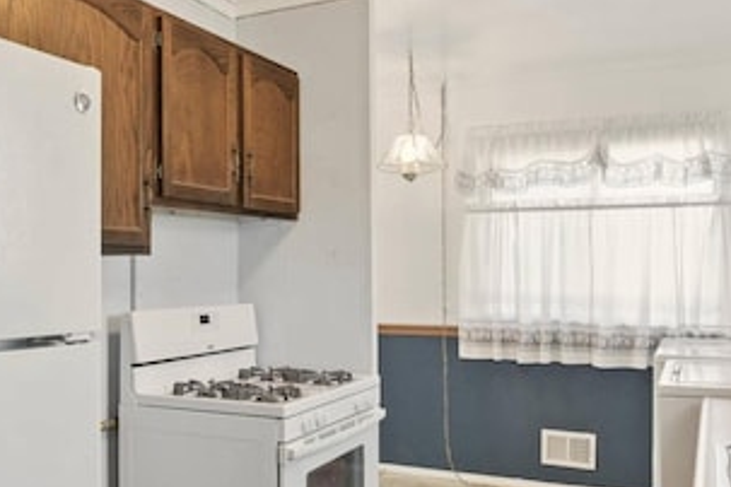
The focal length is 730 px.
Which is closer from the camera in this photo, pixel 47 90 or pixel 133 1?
pixel 47 90

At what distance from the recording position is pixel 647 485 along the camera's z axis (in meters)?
4.01

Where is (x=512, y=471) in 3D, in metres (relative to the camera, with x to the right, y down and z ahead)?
(0.87, 1.35, 4.29)

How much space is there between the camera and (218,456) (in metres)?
2.23

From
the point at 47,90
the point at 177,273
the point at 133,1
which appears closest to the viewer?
the point at 47,90

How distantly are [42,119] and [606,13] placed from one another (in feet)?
8.96

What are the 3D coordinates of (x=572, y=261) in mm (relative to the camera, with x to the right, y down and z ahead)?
(1180, 109, 4194)

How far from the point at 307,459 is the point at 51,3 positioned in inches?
58.5

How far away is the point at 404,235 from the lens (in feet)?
15.4

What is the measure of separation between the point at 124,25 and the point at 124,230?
2.01 feet

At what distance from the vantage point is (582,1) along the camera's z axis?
321 centimetres

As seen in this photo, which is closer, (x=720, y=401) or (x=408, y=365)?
(x=720, y=401)

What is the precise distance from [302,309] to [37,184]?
1.70 m

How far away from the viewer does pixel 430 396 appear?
178 inches

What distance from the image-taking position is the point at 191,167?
2433mm

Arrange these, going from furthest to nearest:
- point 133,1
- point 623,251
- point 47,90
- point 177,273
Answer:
point 623,251, point 177,273, point 133,1, point 47,90

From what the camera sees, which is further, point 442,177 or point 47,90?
point 442,177

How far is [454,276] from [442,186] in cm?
56

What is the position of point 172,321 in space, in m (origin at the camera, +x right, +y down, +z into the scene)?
(-0.68, 0.28, 2.57)

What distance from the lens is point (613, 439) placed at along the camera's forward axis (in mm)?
4054

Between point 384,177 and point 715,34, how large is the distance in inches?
79.2

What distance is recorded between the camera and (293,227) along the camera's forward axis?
9.88ft

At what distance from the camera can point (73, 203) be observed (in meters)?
1.42
